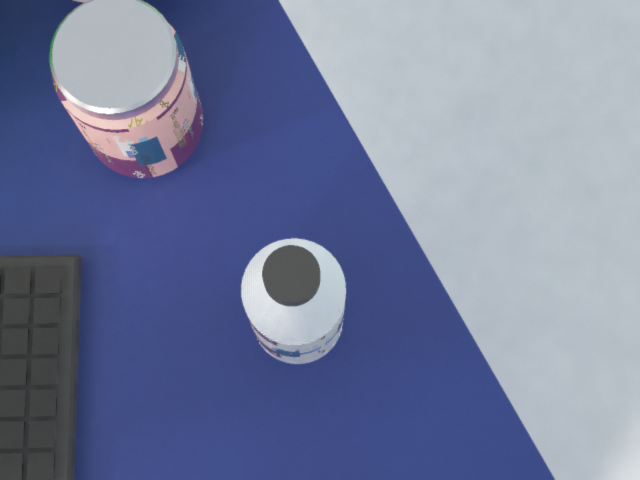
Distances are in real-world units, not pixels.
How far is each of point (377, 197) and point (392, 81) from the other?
0.741m

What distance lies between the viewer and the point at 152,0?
29.66 inches

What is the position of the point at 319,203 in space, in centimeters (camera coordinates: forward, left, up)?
(71.9, 0.0, 2.4)

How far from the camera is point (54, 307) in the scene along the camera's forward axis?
686mm

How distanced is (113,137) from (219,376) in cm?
16.5

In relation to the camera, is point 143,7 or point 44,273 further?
point 44,273

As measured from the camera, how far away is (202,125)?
723 millimetres

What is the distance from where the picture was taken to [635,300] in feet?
4.485

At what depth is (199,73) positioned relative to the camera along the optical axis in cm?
74.1

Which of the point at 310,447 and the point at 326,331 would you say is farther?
the point at 310,447

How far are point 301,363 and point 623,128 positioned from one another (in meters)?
0.860

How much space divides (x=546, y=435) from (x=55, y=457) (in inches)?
31.39

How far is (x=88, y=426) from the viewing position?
686 millimetres

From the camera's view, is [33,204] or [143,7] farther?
[33,204]

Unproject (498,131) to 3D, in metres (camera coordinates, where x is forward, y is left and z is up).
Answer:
(1.420, -0.230, 0.140)

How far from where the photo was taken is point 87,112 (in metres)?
0.616

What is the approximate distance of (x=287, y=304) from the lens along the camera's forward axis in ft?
1.866

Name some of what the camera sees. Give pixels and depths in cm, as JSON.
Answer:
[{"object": "jar", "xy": [127, 86], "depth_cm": 61.0}]
